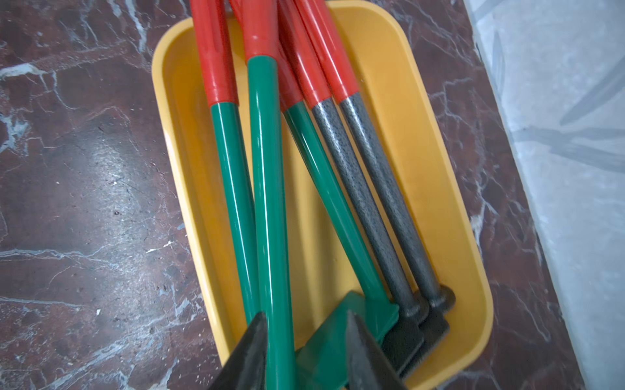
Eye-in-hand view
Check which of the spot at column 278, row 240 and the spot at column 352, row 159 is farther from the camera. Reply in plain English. Farther: the spot at column 352, row 159
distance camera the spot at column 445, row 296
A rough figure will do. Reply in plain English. 24 cm from the camera.
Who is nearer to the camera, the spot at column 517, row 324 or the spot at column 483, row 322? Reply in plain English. The spot at column 483, row 322 is the nearer one.
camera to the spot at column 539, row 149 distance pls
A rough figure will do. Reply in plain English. 34 cm from the camera.
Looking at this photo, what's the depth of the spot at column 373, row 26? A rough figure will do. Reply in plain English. Approximately 24 cm.
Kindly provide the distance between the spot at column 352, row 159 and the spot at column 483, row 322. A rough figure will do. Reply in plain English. Roughly 20 cm in a straight line.
